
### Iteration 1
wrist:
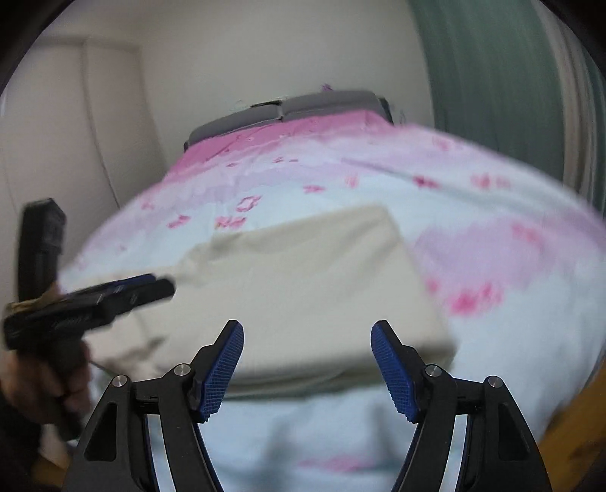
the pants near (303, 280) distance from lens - 27.4 centimeters.
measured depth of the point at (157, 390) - 6.3 centimeters.
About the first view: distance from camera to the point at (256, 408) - 18.1 centimeters.

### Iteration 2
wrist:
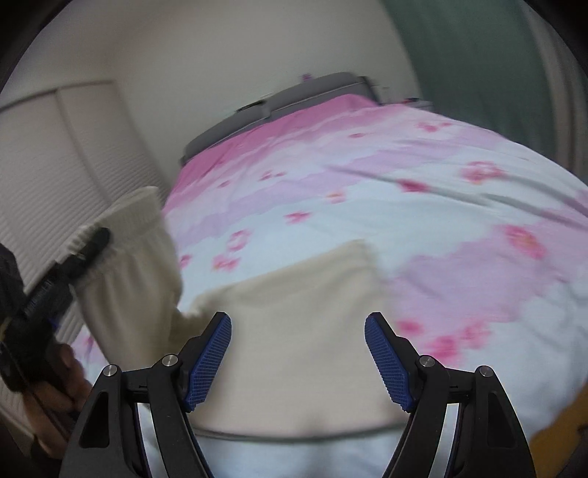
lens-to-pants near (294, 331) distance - 29.6 centimeters.
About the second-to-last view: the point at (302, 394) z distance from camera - 18.7 centimeters.
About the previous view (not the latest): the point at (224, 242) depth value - 37.7 centimeters.
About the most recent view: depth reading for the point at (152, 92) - 161.8 centimeters.
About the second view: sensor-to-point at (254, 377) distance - 26.6 centimeters.
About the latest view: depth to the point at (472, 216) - 28.2 centimeters.
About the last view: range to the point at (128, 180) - 164.8 centimeters.
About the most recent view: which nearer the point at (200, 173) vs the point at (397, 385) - The point at (397, 385).
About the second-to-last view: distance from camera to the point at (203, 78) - 161.4 centimeters.
